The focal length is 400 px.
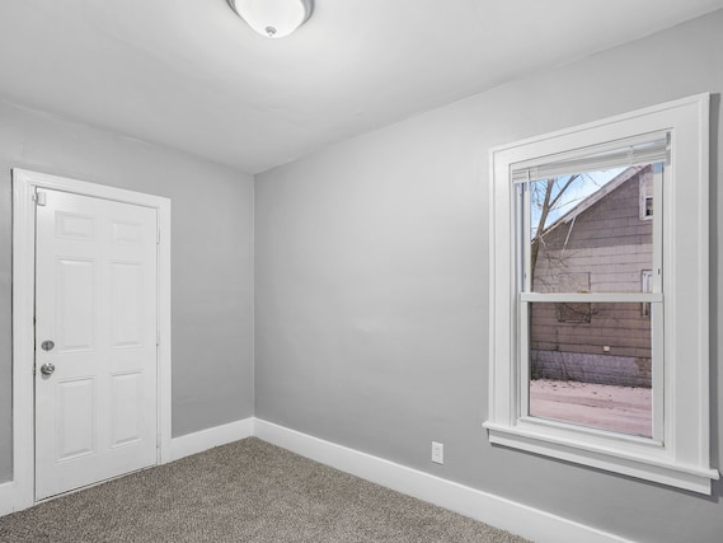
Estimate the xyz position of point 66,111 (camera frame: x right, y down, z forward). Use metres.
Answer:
(-1.89, -1.03, 2.62)

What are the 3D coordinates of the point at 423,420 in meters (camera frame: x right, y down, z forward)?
(0.40, 0.95, 2.58)

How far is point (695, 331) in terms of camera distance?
1.68 meters

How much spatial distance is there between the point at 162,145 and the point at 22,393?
1.94m

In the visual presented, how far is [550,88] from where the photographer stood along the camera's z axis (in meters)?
2.11

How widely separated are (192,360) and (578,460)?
2.86 metres

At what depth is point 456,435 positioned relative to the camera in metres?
2.42

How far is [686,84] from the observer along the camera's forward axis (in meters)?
1.73

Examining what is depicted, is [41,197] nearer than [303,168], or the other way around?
[41,197]

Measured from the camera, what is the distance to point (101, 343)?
9.44 feet

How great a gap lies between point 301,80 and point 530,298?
175 cm

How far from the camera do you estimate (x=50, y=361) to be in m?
2.63

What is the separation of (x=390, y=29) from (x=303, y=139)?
1.39 m

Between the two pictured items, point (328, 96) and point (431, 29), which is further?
point (328, 96)

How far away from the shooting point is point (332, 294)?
316 centimetres

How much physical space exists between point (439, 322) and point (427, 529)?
1152 mm

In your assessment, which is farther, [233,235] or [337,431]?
[233,235]

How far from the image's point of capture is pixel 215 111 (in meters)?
2.61

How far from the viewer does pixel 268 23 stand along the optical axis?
1.67 m

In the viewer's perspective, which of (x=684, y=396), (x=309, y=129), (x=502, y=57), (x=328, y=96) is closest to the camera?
(x=684, y=396)

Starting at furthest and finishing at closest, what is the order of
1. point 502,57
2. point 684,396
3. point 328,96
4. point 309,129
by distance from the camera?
point 309,129, point 328,96, point 502,57, point 684,396

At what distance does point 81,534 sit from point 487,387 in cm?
237

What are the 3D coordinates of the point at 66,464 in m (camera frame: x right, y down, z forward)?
(-1.92, 1.26, 2.67)
